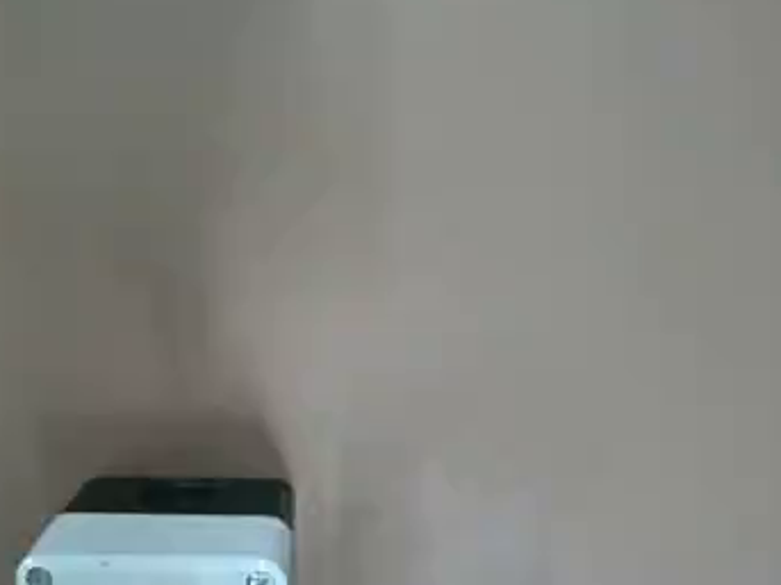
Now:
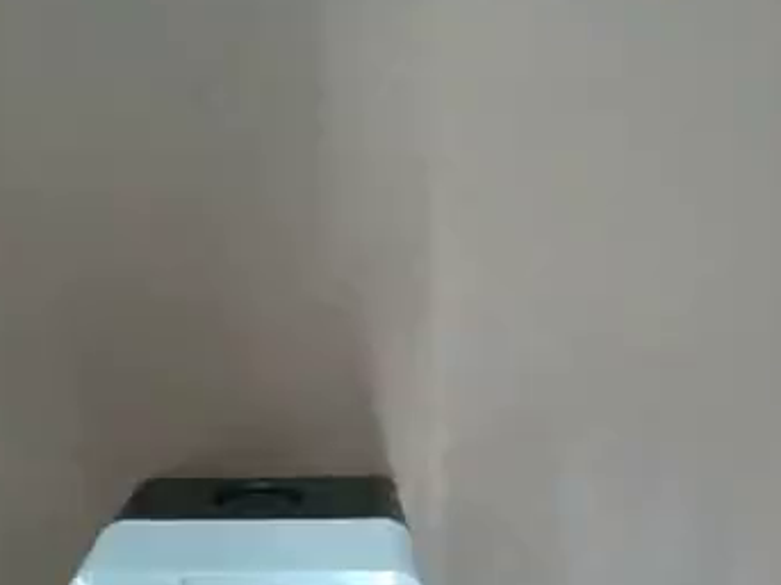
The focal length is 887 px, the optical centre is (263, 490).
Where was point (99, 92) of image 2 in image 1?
[51, 169]
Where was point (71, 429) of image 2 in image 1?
[28, 435]
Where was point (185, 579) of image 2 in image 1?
[107, 562]
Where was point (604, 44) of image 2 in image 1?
[450, 146]
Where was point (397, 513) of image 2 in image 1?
[282, 511]
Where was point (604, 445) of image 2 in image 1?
[454, 458]
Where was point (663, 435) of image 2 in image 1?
[501, 452]
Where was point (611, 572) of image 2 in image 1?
[461, 559]
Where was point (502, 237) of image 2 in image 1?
[371, 293]
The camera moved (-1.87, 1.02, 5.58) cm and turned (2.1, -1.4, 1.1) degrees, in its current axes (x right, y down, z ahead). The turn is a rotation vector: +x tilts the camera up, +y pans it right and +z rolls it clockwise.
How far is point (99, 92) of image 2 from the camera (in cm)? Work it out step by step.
Same point in image 1: (51, 169)
Lens distortion: small
Corrected for the turn = (51, 169) rotated by (-2.1, 1.4, -1.1) degrees = (71, 211)
Disparity in y = 211 - 92 = 119 px
Pixels from centre = 211 - 490 = -279 px
Depth = (focal length · move down - pixels from centre · move ahead) / disparity = (887 · 1.02 - (-279) · 5.58) / 119 = (904.74 - (-1556.82)) / 119 = 2461.56 / 119 = 20.7 cm
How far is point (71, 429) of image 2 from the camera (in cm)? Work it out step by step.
Same point in image 1: (28, 435)
Lens distortion: small
Corrected for the turn = (28, 435) rotated by (-2.1, 1.4, -1.1) degrees = (51, 472)
Disparity in y = 472 - 429 = 43 px
Pixels from centre = 472 - 490 = -18 px
Depth = (focal length · move down - pixels from centre · move ahead) / disparity = (887 · 1.02 - (-18) · 5.58) / 43 = (904.74 - (-100.44)) / 43 = 1005.18 / 43 = 23.4 cm
